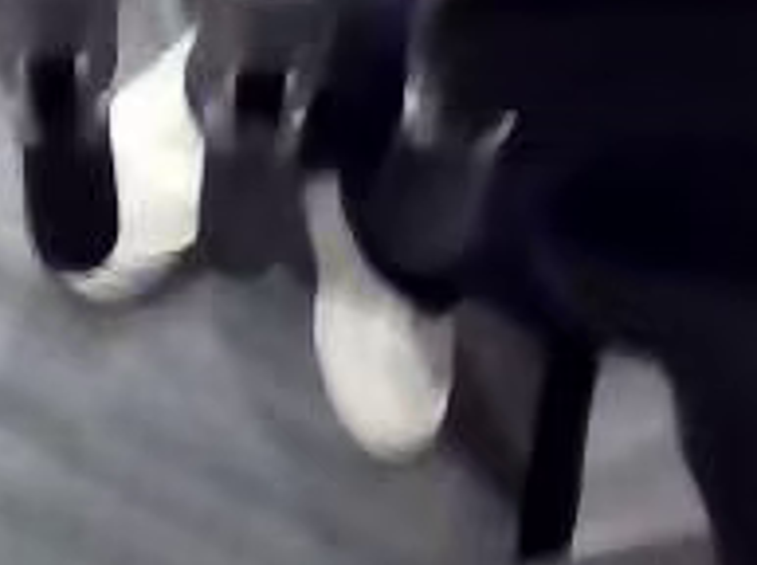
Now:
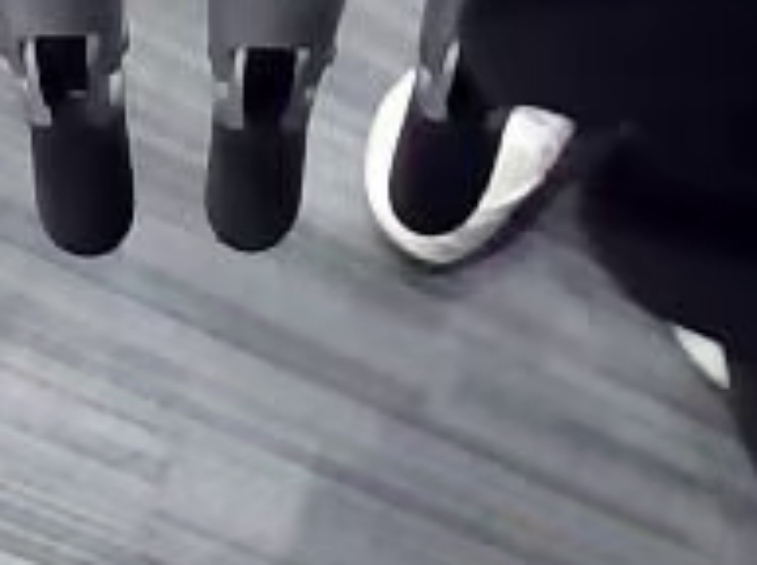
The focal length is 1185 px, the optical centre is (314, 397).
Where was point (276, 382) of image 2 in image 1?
out of view
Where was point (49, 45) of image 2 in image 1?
on the gripper
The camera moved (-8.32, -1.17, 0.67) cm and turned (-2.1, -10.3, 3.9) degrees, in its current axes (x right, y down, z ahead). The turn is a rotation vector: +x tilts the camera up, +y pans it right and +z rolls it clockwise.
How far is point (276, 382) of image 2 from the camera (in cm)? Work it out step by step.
In image 1: out of view, so can't triangulate
Depth ≈ 74.2 cm
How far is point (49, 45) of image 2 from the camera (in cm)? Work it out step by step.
In image 1: it moves with the camera, so can't triangulate
Depth ≈ 14.8 cm
